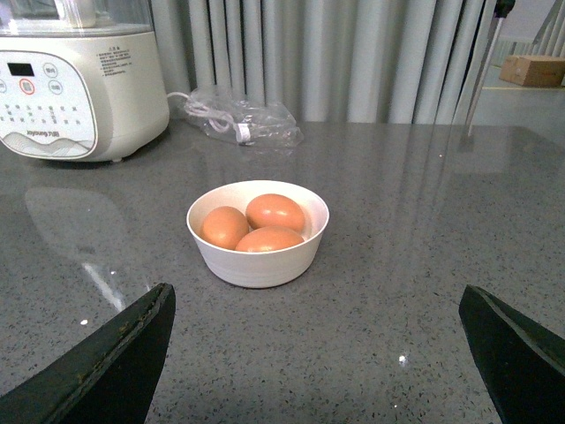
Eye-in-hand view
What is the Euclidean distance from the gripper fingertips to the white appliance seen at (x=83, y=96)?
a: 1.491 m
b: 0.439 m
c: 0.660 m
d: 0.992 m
b
